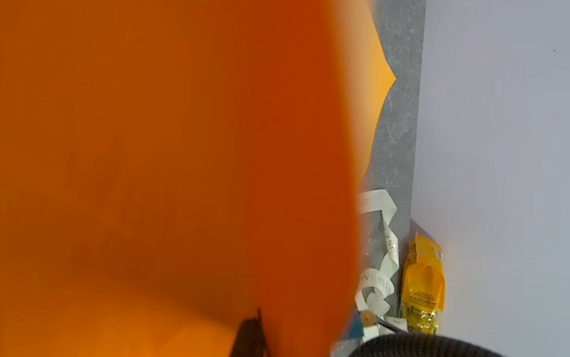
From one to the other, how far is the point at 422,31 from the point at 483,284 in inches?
16.88

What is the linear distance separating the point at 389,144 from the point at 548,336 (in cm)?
40.4

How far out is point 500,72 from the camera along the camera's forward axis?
67.5 centimetres

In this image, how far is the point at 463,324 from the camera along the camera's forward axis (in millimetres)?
749

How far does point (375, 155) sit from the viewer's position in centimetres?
53.4

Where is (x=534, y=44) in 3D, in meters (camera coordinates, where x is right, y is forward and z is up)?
(0.417, 0.646, 0.214)

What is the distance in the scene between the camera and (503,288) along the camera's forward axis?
2.326 feet

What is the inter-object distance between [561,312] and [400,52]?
1.525ft

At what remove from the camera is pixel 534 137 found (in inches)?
26.02

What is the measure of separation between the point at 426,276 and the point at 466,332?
0.584 feet

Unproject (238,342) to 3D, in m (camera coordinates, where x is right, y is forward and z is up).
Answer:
(-0.010, 0.087, -0.032)

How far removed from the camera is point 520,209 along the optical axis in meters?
0.68

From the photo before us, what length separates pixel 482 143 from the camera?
0.70m

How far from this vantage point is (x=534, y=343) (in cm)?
69.3

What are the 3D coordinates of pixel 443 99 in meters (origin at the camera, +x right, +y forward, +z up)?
(0.296, 0.723, 0.143)

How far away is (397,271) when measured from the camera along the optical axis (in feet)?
2.16
